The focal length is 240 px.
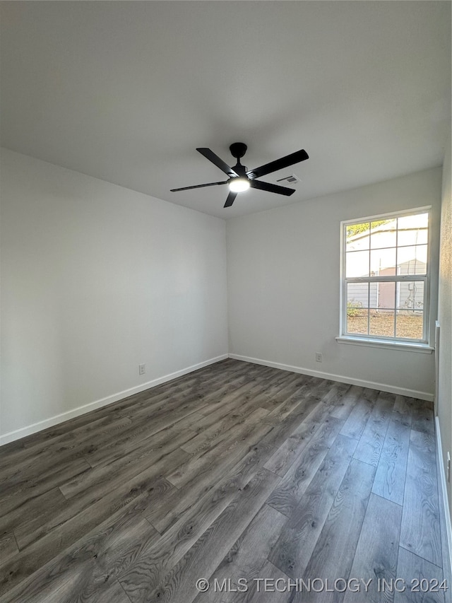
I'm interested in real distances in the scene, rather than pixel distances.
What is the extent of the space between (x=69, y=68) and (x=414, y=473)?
348cm

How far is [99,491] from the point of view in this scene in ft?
5.40

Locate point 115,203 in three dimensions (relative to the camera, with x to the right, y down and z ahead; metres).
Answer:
(-1.36, -1.21, 2.92)

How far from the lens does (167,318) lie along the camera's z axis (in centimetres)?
355

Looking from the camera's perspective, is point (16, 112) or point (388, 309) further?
point (388, 309)

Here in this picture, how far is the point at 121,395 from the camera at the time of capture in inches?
118

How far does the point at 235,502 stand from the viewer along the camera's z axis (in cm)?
152

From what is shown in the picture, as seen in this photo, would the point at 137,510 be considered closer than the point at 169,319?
Yes

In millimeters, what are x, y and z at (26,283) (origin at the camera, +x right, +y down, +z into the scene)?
(-1926, -170, 2293)

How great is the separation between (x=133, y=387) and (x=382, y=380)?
3.22 metres

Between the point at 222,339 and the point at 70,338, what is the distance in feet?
8.38

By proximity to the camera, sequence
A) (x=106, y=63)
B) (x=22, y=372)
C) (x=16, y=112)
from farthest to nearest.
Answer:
(x=22, y=372)
(x=16, y=112)
(x=106, y=63)

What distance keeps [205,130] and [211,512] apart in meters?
2.73

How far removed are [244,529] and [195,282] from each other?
3.15 metres

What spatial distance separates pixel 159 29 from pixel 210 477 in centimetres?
271

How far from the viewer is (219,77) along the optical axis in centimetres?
147

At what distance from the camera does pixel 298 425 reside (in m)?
2.35

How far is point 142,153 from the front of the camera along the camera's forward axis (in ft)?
7.39

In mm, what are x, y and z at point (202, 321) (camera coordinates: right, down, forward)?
(-409, 342, 4109)

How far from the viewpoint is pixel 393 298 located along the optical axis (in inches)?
119

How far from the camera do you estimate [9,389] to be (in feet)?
7.23

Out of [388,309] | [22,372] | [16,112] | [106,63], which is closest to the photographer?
[106,63]

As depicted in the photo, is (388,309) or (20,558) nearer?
(20,558)
